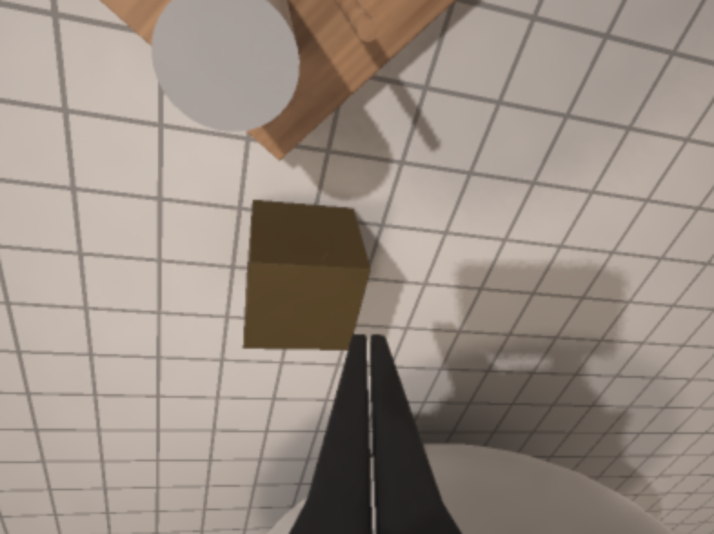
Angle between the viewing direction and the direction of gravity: 40 degrees
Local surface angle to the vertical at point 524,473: 36 degrees
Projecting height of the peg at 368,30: 1.8 inches
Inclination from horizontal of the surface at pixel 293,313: 0 degrees
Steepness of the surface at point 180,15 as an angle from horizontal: 0 degrees
